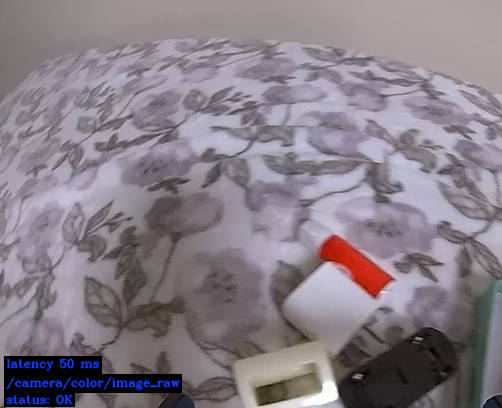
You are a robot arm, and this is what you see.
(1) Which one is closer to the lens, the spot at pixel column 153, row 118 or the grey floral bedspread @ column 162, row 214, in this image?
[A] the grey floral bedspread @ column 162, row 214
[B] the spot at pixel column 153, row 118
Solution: [A]
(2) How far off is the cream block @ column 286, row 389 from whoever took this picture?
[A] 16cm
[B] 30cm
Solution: [A]
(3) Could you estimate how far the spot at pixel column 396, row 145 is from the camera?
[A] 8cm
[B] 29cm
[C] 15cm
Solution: [B]
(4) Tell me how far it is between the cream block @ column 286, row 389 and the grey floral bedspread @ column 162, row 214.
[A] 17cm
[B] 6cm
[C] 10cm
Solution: [A]
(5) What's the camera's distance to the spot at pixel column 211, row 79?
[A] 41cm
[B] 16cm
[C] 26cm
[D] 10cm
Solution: [A]
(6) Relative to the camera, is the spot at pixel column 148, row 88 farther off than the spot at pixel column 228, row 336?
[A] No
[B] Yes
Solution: [B]
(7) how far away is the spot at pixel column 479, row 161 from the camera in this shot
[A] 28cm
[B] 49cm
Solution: [A]
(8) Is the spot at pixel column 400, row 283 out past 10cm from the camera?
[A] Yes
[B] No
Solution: [A]
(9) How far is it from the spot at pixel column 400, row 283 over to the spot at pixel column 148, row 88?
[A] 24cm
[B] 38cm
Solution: [B]
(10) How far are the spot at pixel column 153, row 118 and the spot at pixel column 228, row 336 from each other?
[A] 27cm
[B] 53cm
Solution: [A]
